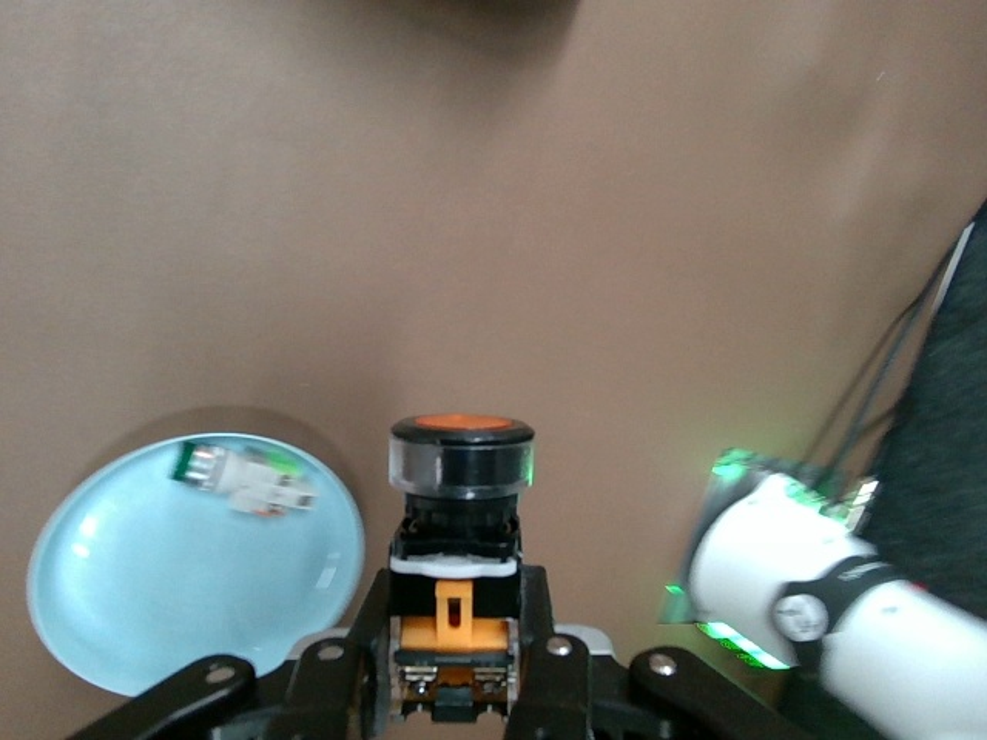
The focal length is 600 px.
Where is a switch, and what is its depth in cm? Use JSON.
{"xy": [457, 463], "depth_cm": 13.5}
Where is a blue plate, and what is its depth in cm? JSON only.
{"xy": [141, 592], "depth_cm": 37.2}
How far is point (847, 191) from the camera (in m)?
0.564
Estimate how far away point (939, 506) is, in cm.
65.1
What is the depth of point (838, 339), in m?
0.618
